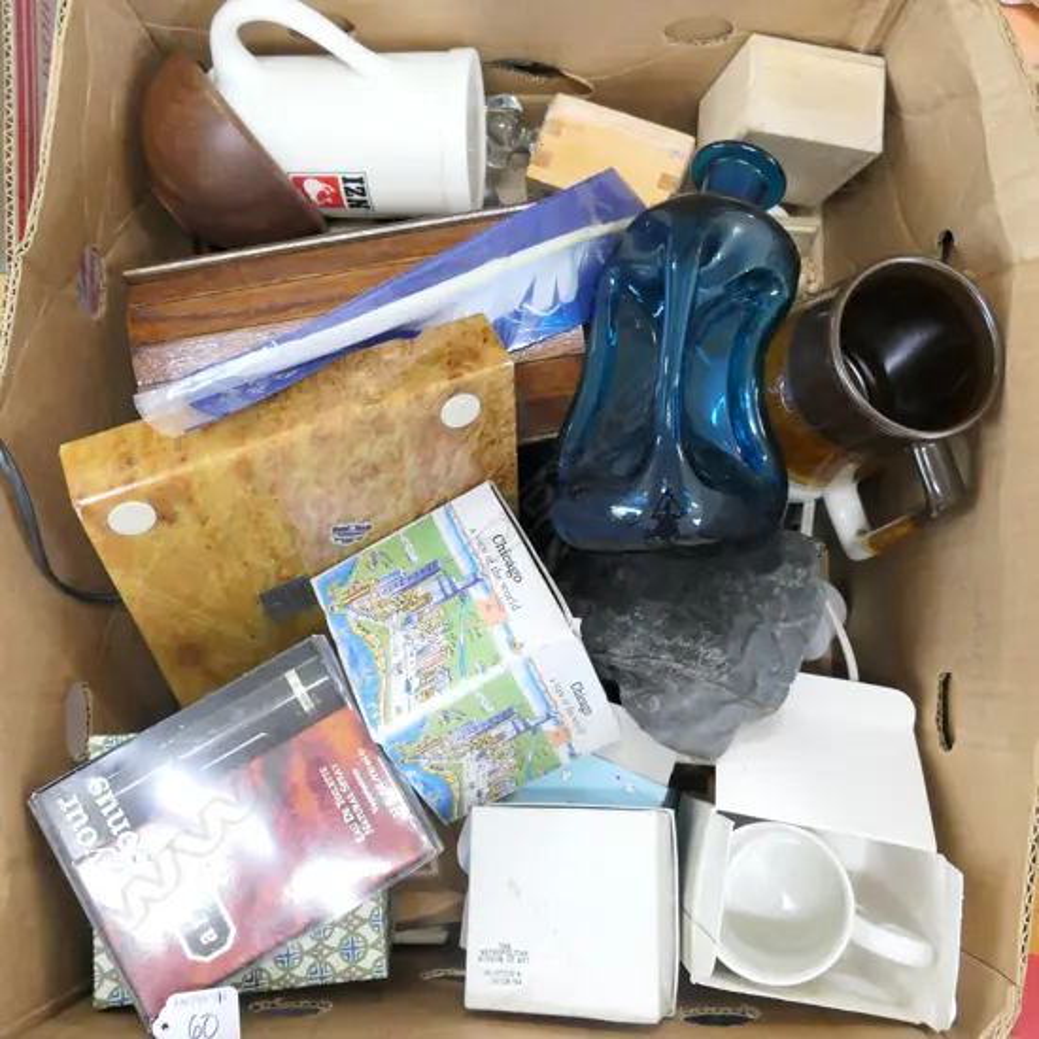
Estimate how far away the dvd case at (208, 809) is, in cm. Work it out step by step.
Edge pixels: (87, 914), (381, 749)
Real size ~ 17.7 cm
Size in pixels = sqrt((381 - 87)**2 + (914 - 749)**2) = 337 px
Focal length ~ 1280 px
Depth = focal length * real size / size in pixels = 1280 * 17.7 / 337 = 67.2 cm
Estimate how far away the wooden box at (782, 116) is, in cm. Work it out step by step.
Edge pixels: (698, 120), (883, 120)
Real size ~ 9.9 cm
Size in pixels = 883 - 698 = 185 px
Depth = focal length * real size / size in pixels = 1280 * 9.9 / 185 = 68.5 cm
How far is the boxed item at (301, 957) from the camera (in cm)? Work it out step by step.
Edge pixels: (92, 940), (390, 940)
Real size ~ 16.6 cm
Size in pixels = 390 - 92 = 298 px
Depth = focal length * real size / size in pixels = 1280 * 16.6 / 298 = 71.3 cm
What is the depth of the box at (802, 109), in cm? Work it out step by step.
Edge pixels: (697, 120), (884, 120)
Real size ~ 9.9 cm
Size in pixels = 884 - 697 = 187 px
Depth = focal length * real size / size in pixels = 1280 * 9.9 / 187 = 67.8 cm
